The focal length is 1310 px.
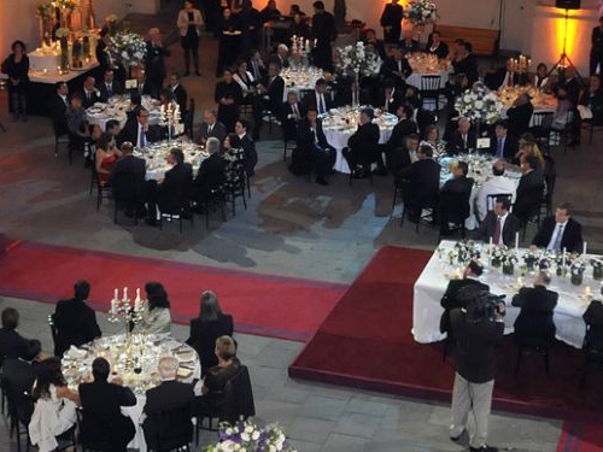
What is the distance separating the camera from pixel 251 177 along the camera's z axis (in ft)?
59.5

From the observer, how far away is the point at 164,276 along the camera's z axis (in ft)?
48.5

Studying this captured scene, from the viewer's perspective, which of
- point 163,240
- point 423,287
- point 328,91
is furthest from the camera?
point 328,91

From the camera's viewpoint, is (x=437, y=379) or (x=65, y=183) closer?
(x=437, y=379)

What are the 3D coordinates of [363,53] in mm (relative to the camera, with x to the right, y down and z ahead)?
(957, -2656, 20095)

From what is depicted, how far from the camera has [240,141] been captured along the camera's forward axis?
16.9 m

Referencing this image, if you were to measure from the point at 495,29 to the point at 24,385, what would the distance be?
55.9 ft

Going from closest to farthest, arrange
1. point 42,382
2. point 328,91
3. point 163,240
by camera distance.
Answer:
1. point 42,382
2. point 163,240
3. point 328,91

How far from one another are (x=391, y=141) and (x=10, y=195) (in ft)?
16.8

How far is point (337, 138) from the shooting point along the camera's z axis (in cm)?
1794

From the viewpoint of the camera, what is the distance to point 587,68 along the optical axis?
77.3ft

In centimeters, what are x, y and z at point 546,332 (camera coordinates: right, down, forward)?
(226, 98, 1197)

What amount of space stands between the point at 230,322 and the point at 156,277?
131 inches

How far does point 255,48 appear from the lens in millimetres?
24005

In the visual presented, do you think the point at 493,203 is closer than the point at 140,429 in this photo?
No

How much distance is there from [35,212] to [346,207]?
3.99 metres

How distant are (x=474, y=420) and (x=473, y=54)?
43.6ft

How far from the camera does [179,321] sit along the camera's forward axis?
13679 millimetres

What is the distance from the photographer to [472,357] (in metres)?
10.7

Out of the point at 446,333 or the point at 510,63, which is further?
the point at 510,63

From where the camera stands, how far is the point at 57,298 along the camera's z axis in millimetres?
14225

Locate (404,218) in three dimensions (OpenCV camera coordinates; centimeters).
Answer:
(130, -9, 1645)

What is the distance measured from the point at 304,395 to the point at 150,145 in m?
6.01
